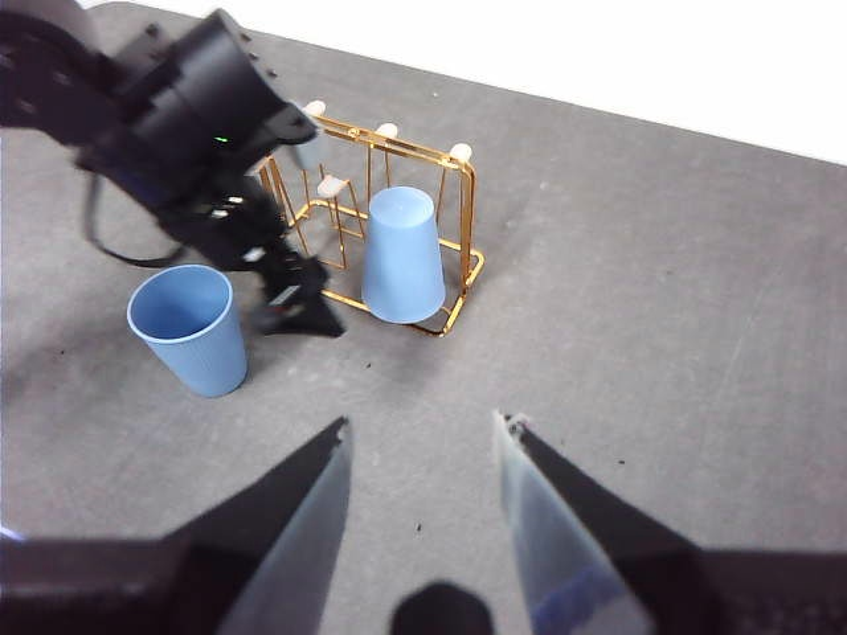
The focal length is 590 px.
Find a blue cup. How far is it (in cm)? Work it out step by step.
Position in the image: (183, 311)
Opposite edges: (152, 277), (245, 370)
Size in pixels = √((245 − 152)² + (370 − 277)²) = 132 px
Real size ≈ 11.5 cm
Distance = focal length × real size / size in pixels = 590 × 11.5 / 132 = 51.4 cm
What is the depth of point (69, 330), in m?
0.597
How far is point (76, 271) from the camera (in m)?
0.644
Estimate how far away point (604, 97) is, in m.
0.836
